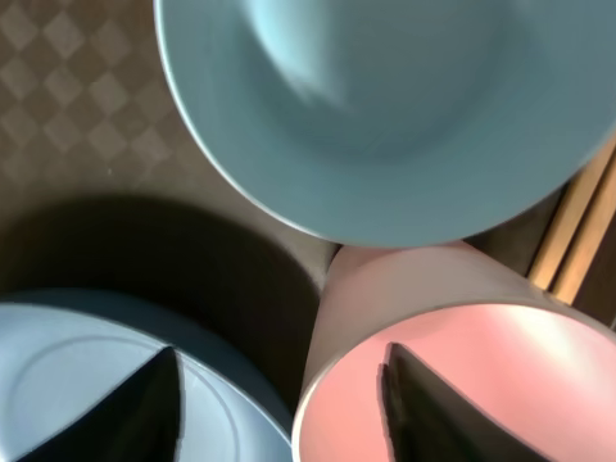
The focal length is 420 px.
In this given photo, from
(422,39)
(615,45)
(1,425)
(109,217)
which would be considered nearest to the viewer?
(615,45)

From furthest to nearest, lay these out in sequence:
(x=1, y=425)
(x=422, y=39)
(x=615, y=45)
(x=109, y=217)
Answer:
1. (x=1, y=425)
2. (x=109, y=217)
3. (x=422, y=39)
4. (x=615, y=45)

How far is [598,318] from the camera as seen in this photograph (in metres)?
0.179

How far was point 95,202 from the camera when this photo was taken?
6.47 inches

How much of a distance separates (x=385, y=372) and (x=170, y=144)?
11.6cm

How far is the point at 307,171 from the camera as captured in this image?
0.149 meters

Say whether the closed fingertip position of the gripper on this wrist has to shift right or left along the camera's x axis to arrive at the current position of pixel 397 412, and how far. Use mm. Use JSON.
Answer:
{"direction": "right", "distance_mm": 25}

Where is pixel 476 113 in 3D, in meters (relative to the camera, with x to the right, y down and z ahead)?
(0.058, -0.041, 0.148)

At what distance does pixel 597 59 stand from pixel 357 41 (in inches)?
2.76

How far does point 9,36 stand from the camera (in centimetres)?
14.5

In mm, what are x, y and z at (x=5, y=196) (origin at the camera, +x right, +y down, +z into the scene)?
(-127, -14, 164)

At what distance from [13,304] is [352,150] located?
5.02 inches

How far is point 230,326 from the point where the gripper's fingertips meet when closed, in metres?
0.091

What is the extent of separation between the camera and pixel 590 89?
4.46 inches

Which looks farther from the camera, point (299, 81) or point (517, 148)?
point (299, 81)

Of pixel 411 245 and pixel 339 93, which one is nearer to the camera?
pixel 411 245

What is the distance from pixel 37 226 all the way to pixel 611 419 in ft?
0.662

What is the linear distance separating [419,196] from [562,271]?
0.250ft

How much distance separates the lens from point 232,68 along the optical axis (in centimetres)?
14.7

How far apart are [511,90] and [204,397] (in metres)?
0.177

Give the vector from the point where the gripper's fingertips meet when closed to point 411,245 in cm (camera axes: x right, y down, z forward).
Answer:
(3.6, -3.0, 2.4)

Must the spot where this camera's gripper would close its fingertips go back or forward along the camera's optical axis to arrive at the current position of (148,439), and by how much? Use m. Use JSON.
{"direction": "back", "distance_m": 0.028}

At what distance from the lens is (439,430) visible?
0.065m

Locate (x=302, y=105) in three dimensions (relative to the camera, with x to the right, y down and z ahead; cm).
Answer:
(-0.2, -4.6, 15.3)

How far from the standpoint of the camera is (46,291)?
0.161 meters

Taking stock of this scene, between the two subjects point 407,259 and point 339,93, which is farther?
point 339,93

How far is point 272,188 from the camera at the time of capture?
12.5cm
